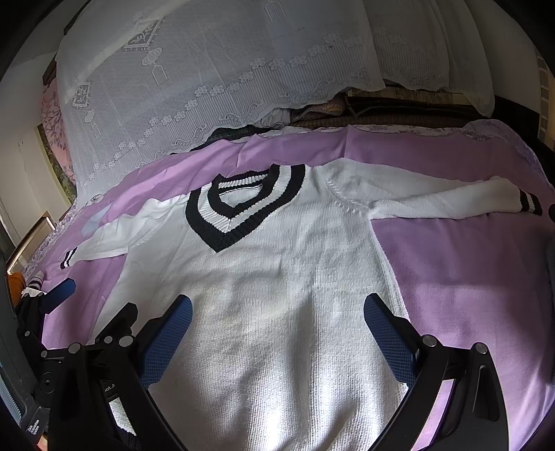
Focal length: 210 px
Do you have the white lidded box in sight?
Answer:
No.
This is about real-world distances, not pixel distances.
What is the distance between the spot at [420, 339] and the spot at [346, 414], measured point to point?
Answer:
5.5 centimetres.
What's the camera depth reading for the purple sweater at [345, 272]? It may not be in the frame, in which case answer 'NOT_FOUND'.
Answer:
NOT_FOUND
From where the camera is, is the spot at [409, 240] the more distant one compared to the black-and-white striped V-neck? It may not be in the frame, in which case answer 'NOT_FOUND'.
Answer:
No.
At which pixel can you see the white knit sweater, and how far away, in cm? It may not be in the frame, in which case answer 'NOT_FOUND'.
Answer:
[278, 295], 14.1 centimetres
